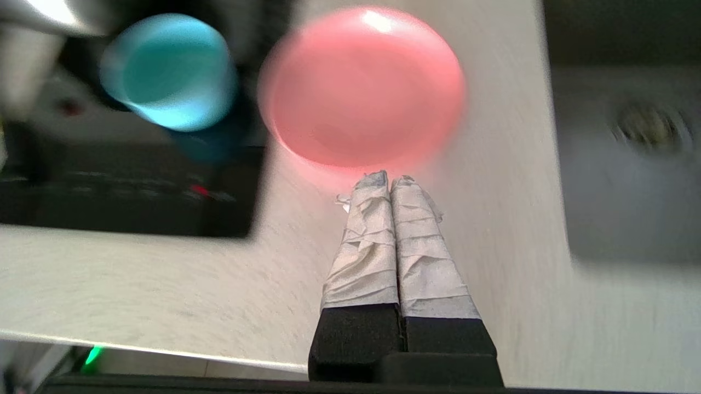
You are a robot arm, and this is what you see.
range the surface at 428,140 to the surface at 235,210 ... 20.6 cm
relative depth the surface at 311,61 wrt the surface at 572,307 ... 10.6 cm
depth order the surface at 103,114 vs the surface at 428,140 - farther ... the surface at 103,114
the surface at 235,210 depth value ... 36.1 cm
